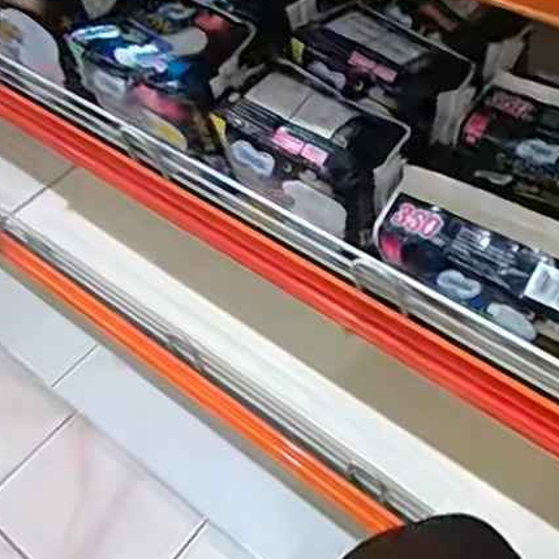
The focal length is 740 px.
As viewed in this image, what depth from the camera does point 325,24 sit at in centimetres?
53.3

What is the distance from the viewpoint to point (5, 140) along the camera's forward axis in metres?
1.20

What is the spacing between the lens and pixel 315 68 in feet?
1.70

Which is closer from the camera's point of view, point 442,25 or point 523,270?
point 523,270

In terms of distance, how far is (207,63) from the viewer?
1.617 feet

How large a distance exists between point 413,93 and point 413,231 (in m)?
0.10

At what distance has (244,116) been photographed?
0.47 metres

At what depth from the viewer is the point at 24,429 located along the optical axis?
142.4cm

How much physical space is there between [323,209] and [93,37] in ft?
0.72

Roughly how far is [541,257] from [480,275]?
3.8 centimetres

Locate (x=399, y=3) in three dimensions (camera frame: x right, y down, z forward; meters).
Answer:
(0.094, -0.218, 0.558)

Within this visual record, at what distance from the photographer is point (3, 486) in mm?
1228

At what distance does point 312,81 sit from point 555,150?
172mm

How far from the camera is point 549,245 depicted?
1.316ft

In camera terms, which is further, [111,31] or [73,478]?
[73,478]

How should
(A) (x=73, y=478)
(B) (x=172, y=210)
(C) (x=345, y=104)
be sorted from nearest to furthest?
1. (C) (x=345, y=104)
2. (B) (x=172, y=210)
3. (A) (x=73, y=478)

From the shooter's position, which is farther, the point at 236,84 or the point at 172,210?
the point at 172,210

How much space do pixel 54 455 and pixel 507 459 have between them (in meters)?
0.73

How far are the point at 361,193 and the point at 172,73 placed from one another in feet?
0.51

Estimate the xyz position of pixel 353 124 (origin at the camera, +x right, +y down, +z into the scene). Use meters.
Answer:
(0.046, -0.096, 0.449)

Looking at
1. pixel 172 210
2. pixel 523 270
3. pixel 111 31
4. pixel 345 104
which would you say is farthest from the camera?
pixel 172 210

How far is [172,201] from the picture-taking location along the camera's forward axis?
2.120ft

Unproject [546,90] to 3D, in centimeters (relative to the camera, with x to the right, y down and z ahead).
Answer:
(18.5, -13.1, 48.4)
